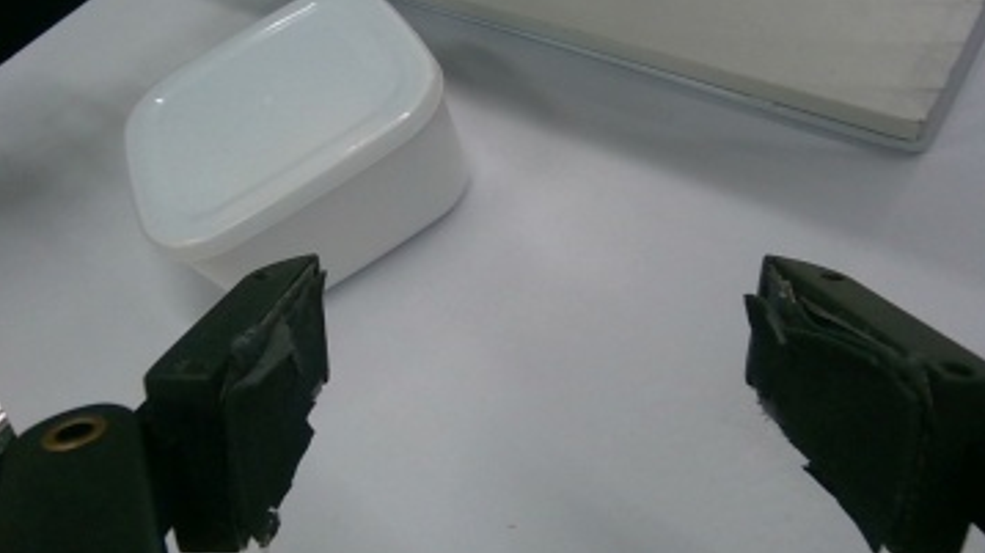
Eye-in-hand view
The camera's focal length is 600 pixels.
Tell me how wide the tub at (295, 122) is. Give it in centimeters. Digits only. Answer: 11.8
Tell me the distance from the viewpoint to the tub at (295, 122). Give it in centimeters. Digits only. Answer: 22.3
